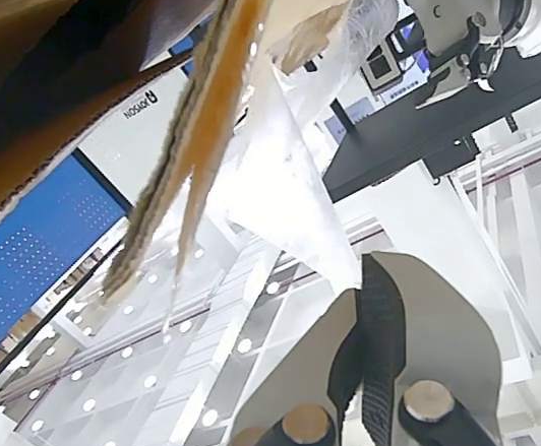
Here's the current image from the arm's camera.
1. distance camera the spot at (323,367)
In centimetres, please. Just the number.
9.6
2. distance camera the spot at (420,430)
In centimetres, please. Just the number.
7.5
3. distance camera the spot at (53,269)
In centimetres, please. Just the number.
254.1
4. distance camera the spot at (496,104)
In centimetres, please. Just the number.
72.9
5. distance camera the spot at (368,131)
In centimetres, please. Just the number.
104.2
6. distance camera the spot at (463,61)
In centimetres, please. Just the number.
35.7
